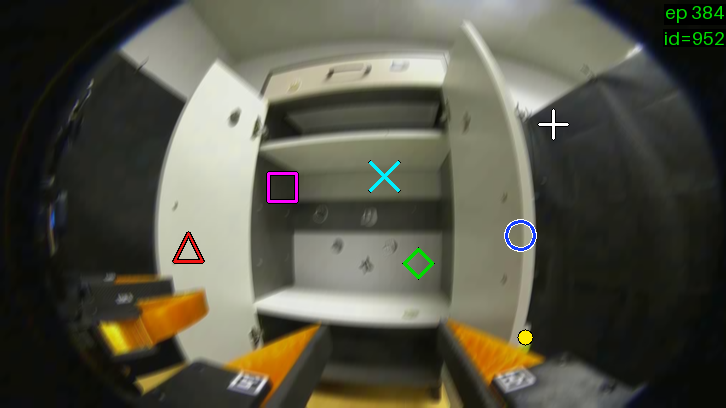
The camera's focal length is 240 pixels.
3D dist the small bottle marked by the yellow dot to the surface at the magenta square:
96 cm
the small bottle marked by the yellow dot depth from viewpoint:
46 cm
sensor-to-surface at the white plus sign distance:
90 cm
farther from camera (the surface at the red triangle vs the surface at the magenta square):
the surface at the magenta square
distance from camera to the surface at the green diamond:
68 cm
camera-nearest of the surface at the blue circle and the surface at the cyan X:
the surface at the blue circle
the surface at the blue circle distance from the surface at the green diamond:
53 cm
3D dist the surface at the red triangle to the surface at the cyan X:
61 cm
